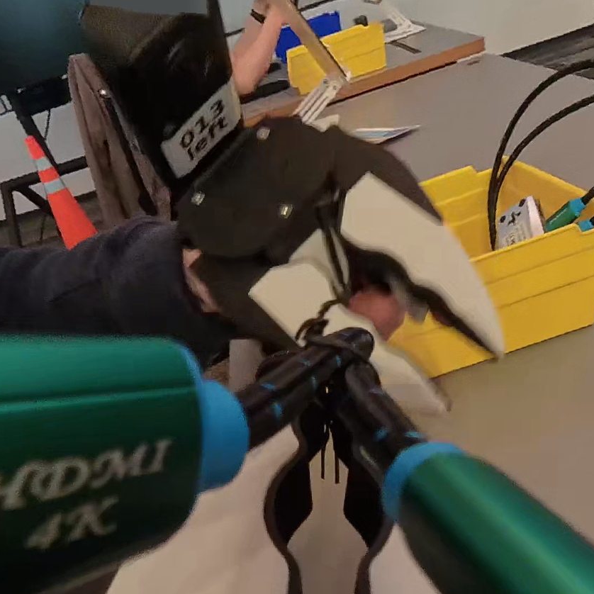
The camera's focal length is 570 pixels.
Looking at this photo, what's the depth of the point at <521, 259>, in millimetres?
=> 454 millimetres
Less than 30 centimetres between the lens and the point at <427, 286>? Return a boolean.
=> True
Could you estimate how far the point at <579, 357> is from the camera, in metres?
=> 0.465 metres
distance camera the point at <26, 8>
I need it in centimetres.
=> 351.8 centimetres
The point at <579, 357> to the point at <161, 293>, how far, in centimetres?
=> 33.7 centimetres
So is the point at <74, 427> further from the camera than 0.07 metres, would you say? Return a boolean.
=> False
